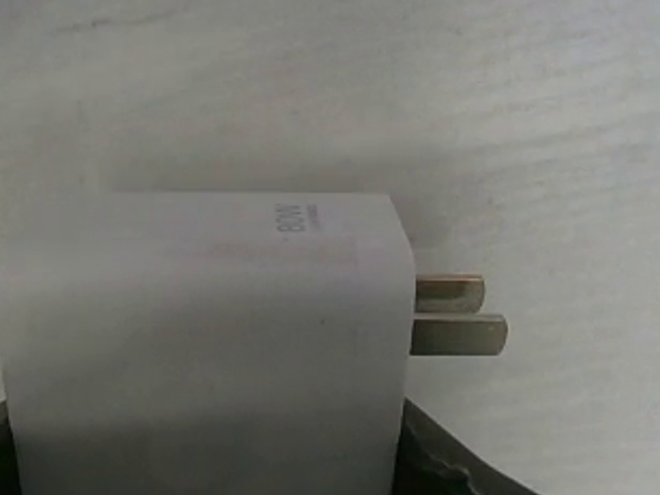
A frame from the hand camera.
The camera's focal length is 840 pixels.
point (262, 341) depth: 11.0 cm
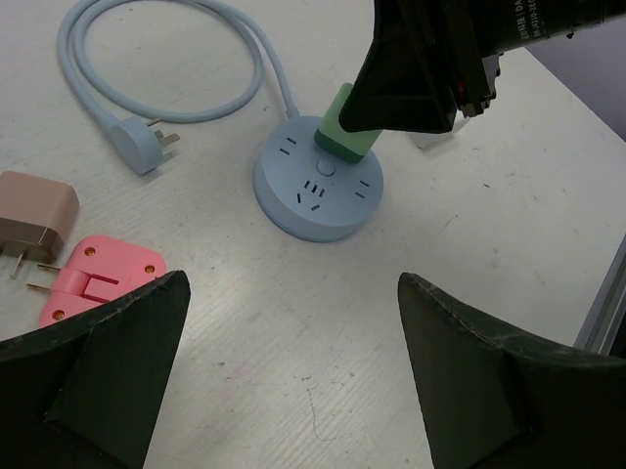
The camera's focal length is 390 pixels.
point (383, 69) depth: 21.7 cm
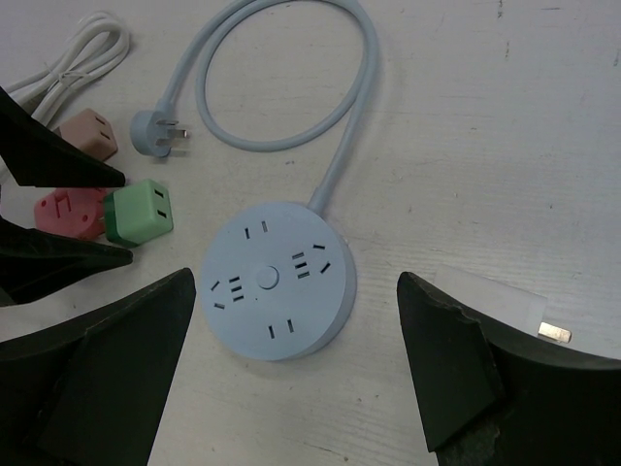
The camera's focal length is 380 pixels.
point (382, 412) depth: 22.7 cm
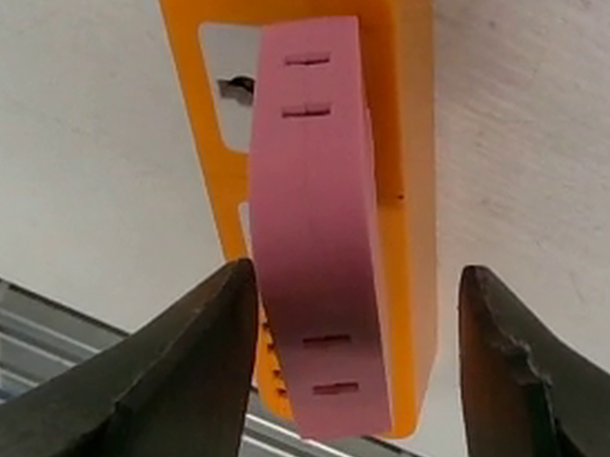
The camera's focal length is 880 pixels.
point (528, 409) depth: 8.5 cm
